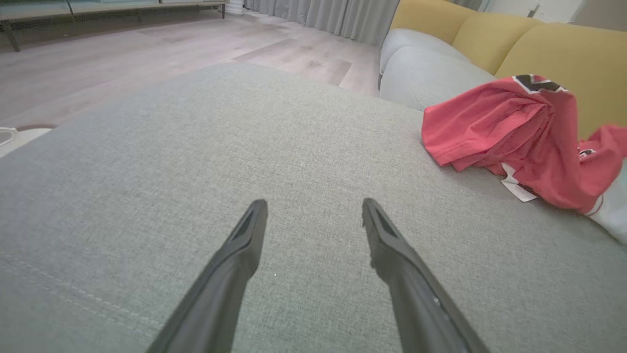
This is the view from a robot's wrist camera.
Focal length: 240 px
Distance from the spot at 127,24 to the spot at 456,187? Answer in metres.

2.393 m.

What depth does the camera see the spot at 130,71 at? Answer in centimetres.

112.1 cm.

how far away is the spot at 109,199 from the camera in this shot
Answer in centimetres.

17.7 cm.

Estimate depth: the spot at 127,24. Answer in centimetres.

166.5 cm.

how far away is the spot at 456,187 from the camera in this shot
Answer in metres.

0.253 m.

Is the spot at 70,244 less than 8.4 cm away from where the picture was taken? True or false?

False.

